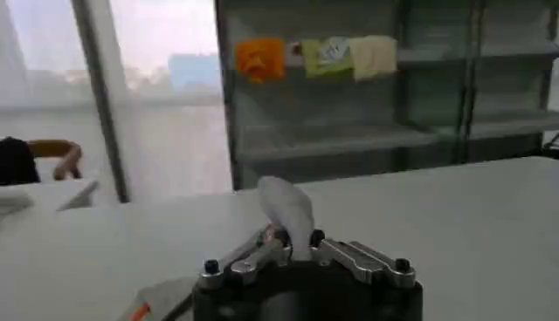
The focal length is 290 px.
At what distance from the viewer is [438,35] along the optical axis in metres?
1.438

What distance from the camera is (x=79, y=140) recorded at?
64.68 inches

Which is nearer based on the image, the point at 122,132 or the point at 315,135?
the point at 315,135

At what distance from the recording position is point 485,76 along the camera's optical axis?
1.654 m

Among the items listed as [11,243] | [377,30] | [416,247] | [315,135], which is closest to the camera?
[416,247]

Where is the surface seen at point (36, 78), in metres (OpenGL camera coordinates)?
(-1.307, 0.456, -1.530)

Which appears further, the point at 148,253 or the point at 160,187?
the point at 160,187

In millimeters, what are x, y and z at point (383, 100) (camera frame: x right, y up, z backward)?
(568, 350, -1591)

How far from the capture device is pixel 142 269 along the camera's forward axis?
395mm

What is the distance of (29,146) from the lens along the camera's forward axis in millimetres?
1462

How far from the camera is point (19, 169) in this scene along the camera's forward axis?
1.376 metres

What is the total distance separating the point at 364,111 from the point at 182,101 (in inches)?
40.44

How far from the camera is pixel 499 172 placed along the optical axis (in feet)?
2.188

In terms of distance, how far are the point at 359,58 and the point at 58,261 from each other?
1.108 metres

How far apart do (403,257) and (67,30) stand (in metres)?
1.872

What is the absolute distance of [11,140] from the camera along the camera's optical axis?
140.9cm

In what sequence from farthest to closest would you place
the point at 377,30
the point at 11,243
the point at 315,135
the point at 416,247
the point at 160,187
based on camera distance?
the point at 160,187
the point at 377,30
the point at 315,135
the point at 11,243
the point at 416,247

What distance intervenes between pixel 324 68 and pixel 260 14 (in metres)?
0.536

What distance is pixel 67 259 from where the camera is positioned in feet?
1.390

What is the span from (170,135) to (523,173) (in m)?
1.590

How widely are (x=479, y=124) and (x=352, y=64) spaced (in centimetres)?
82.5

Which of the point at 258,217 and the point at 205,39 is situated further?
the point at 205,39

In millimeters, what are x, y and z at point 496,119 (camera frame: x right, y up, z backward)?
(1163, 237, -1536)
